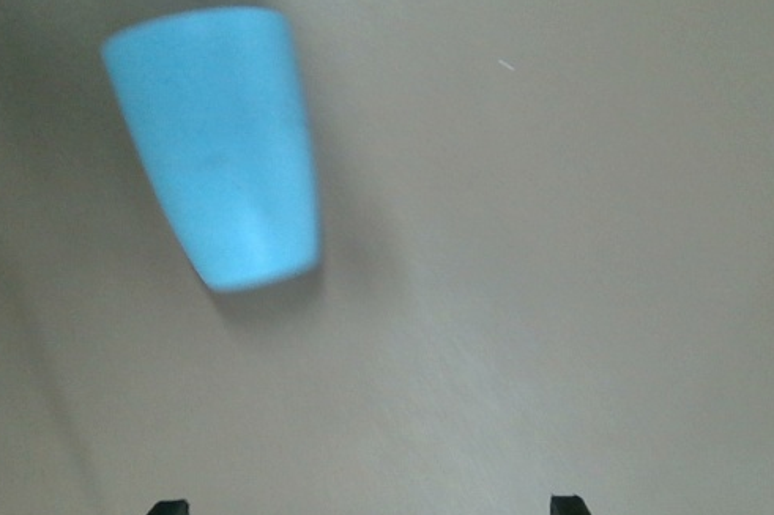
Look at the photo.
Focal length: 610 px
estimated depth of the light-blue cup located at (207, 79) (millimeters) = 231
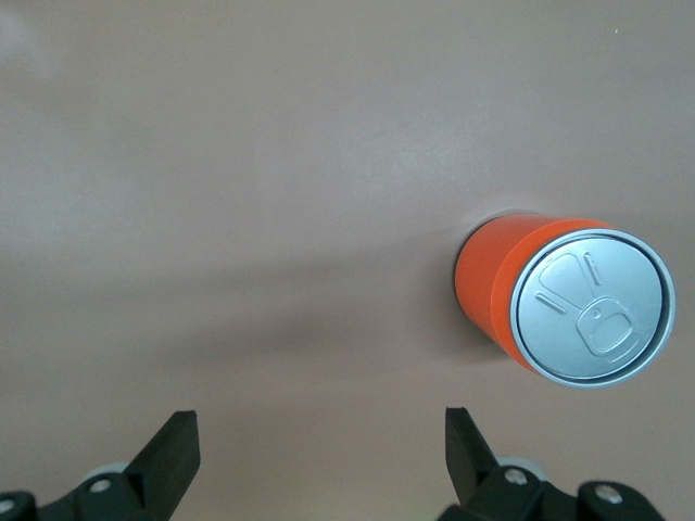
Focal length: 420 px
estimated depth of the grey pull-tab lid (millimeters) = 420
